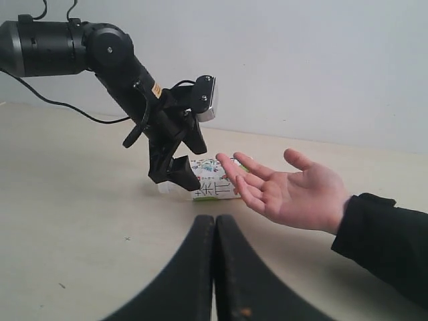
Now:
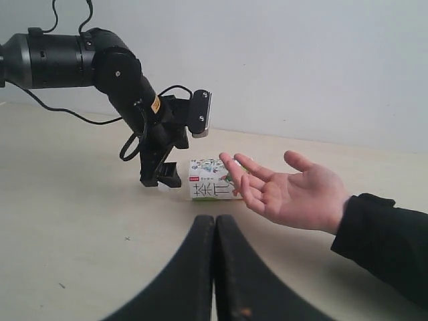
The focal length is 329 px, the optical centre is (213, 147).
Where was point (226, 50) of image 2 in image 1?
[226, 50]
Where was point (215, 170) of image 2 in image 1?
[215, 170]
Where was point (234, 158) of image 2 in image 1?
[233, 157]
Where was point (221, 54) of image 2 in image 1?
[220, 54]
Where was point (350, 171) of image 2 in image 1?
[349, 171]
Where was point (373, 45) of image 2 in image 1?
[373, 45]
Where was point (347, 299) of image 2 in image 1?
[347, 299]
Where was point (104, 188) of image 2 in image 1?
[104, 189]
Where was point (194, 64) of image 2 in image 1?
[194, 64]
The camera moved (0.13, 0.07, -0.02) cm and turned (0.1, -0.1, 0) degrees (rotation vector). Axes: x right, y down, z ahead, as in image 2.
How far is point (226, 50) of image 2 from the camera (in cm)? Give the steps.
Same point in image 1: (226, 50)
Lens distortion: small
With the camera's turn undone = (226, 50) rotated by (-0.1, 0.1, 0) degrees = (227, 51)
Shift in x = 227 − 226 = 1 px, too small to triangulate
Depth by eye ≈ 68.8 cm
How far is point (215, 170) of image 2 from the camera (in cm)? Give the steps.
Same point in image 1: (215, 170)
Lens distortion: small
With the camera's turn undone = (215, 170) rotated by (-0.1, 0.1, 0) degrees = (216, 171)
Shift in x = 216 − 215 = 1 px, too small to triangulate
Depth by eye ≈ 54.6 cm
